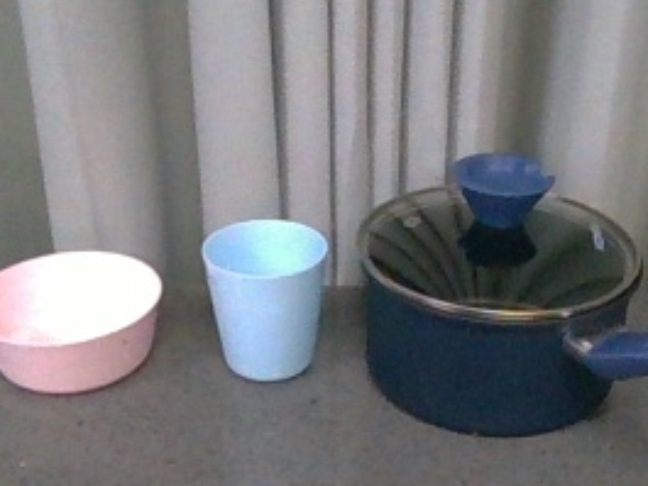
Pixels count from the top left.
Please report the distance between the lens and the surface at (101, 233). 70.5 cm.
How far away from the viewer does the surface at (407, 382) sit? 56.8 cm.
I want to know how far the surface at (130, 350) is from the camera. 60.9 cm.
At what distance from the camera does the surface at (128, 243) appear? 71.5 cm.
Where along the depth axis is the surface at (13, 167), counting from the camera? 72.6 cm.
